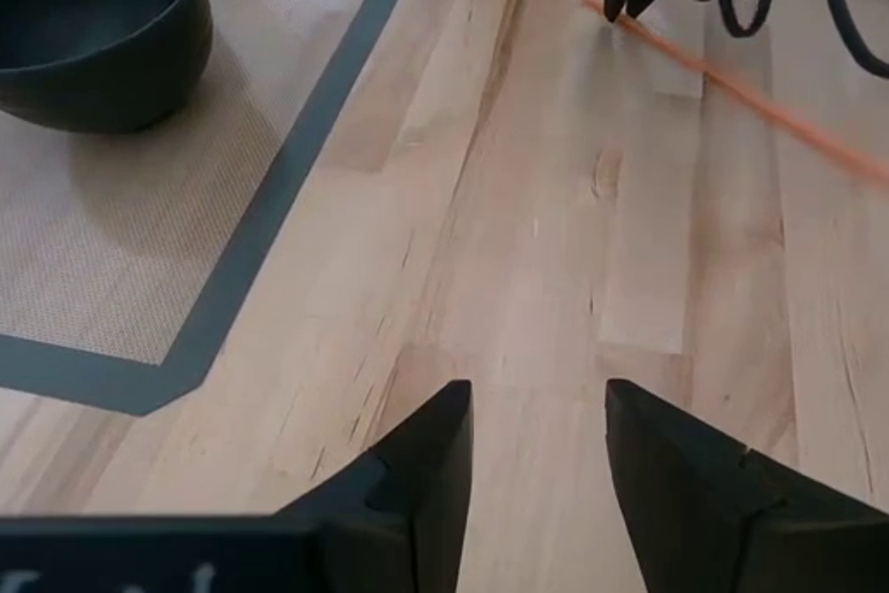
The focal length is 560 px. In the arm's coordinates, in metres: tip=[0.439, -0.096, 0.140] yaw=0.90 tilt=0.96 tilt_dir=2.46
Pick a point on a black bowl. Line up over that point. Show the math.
Black bowl: pixel (87, 64)
Going straight down, the gripper lands at: (515, 559)
Offset right in the picture ~ -0.212 m
Offset up in the picture ~ 0.214 m
Picture right, in the arm's axes = (cos(yaw), sin(yaw)) = (cos(0.90), sin(0.90)) = (0.622, 0.783)
Picture up, in the arm's axes = (-sin(yaw), cos(yaw)) = (-0.783, 0.622)
Move = offset right * picture right + offset up * picture up = -0.212 * (0.622, 0.783) + 0.214 * (-0.783, 0.622) = (-0.299, -0.033) m
New position = tip + move = (0.439, -0.096) + (-0.299, -0.033) = (0.140, -0.129) m
Distance to move = sqrt((-0.299)**2 + (-0.033)**2) = 0.301 m
Lined up to begin with (within 0.02 m)? 0.301 >= 0.02, so no
